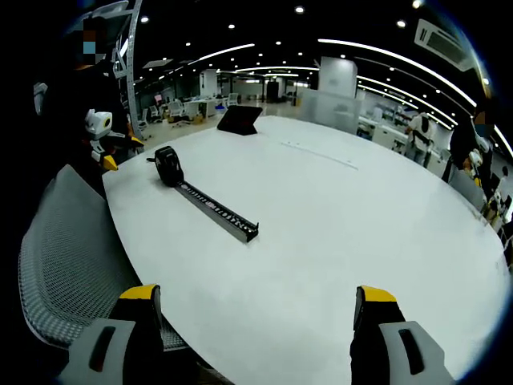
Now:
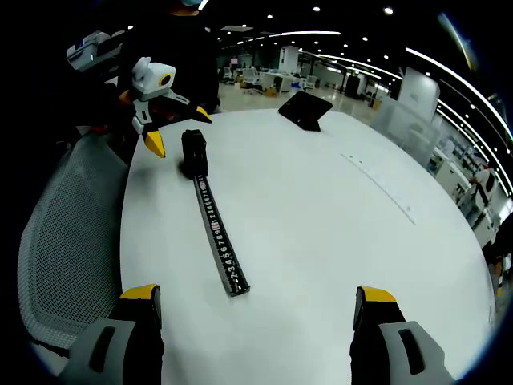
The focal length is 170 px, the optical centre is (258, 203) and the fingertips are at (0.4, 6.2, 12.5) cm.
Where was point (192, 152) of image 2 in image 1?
[171, 163]
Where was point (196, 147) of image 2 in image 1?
[171, 158]
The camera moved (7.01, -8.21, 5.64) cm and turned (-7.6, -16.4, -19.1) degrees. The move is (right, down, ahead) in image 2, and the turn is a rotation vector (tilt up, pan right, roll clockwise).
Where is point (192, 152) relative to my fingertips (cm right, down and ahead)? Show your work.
In image 1: (171, 163)
Lens distortion: too large to triangulate
Depth ≈ 29.8 cm
Right of the camera ≈ -12.6 cm
Down from the camera ≈ -9.7 cm
From the fingertips = (right, down, depth) − fingertips = (-12.6, -9.7, 29.8) − (0.4, 6.2, 12.5) = (-13.0, -15.9, 17.3) cm
If I closed now, would that point be between the fingertips? no
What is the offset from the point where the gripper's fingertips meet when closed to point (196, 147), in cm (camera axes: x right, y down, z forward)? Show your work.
In image 1: (171, 158)
Lens distortion: too large to triangulate
Depth ≈ 29.7 cm
Right of the camera ≈ -11.8 cm
Down from the camera ≈ -10.6 cm
From the fingertips = (right, down, depth) − fingertips = (-11.8, -10.6, 29.7) − (0.4, 6.2, 12.5) = (-12.2, -16.8, 17.2) cm
If I closed now, would that point be between the fingertips? no
